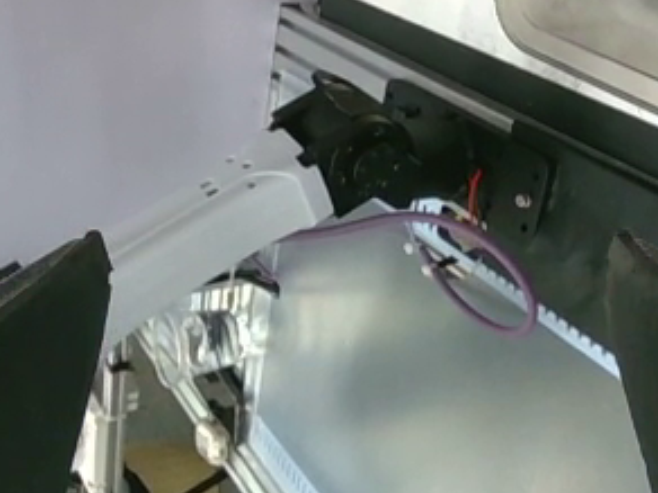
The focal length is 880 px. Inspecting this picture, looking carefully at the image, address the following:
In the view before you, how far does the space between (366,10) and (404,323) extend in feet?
0.934

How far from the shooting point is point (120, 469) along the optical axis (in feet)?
5.251

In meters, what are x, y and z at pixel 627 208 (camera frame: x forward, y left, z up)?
(0.560, -0.192, 0.025)

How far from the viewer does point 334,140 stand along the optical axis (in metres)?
0.586

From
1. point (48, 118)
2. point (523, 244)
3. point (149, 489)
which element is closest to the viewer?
point (523, 244)

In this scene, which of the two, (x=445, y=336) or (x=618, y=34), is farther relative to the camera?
(x=445, y=336)

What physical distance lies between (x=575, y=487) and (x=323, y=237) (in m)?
0.359

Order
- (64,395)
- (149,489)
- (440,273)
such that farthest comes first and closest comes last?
(149,489) → (440,273) → (64,395)

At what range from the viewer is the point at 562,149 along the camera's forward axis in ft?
1.972

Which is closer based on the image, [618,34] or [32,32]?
[618,34]

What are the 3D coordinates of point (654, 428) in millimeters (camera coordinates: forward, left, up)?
(128, -47, -26)

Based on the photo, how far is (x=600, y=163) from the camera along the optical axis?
0.577 m

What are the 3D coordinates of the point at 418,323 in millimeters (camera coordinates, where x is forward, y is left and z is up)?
(769, -77, -64)

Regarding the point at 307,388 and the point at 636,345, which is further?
the point at 307,388

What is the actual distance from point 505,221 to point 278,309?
0.399 m

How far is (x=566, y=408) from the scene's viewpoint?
632mm

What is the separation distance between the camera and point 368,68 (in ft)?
2.582

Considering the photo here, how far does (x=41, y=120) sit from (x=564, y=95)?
492mm

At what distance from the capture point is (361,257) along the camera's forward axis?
0.831m

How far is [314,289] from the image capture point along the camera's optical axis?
916 mm

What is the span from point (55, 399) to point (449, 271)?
0.610 m

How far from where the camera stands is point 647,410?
0.131 meters

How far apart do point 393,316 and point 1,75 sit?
414mm
